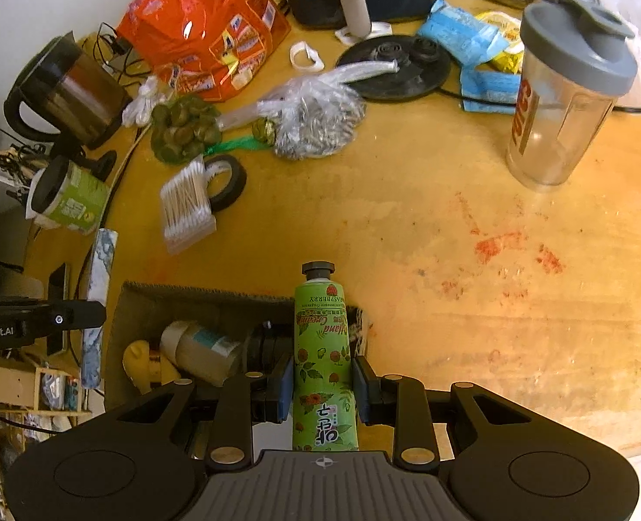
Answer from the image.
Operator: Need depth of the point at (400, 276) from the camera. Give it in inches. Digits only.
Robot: 11
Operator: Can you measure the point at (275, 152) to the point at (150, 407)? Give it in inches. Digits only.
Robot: 13
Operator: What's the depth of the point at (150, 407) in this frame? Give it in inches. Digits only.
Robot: 3
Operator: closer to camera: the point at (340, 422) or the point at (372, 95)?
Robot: point at (340, 422)
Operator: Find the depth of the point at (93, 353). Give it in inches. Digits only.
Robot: 7
